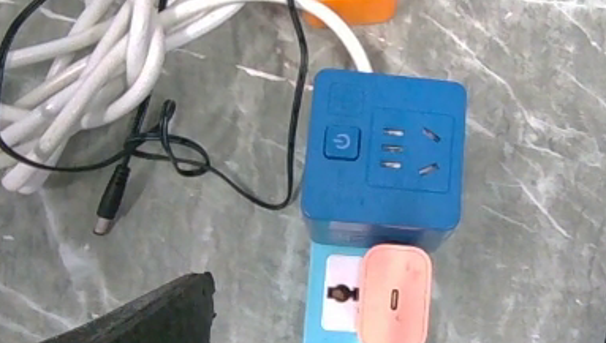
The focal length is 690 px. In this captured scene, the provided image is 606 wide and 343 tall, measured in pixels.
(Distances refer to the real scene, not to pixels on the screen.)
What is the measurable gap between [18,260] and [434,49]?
227 millimetres

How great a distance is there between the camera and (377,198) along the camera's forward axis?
0.827 feet

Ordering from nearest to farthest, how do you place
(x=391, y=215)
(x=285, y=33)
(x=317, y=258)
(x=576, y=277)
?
(x=391, y=215) → (x=317, y=258) → (x=576, y=277) → (x=285, y=33)

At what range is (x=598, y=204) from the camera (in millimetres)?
339

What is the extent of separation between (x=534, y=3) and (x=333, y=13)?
116mm

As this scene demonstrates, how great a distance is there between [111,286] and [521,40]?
242 mm

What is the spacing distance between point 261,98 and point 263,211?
57mm

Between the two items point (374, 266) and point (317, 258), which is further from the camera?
point (317, 258)

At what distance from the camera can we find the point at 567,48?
1.173ft

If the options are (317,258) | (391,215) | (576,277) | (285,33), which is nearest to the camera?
(391,215)

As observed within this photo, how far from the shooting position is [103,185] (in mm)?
353

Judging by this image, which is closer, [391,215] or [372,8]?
[391,215]

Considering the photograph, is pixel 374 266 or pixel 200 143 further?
pixel 200 143

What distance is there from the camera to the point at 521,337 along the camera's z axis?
1.073 feet

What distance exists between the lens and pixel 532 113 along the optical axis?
35.1cm

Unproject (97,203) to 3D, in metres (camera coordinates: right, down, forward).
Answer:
(-0.096, 0.016, 0.351)

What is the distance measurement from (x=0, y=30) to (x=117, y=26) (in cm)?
8.4

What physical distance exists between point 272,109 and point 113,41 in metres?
0.080

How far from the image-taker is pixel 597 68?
1.163 ft

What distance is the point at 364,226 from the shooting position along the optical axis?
254mm

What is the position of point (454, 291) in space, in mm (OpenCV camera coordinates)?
(76, 60, 334)

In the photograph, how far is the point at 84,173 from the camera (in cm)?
35.4

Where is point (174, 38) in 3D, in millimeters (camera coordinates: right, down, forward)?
(-55, -59, 324)
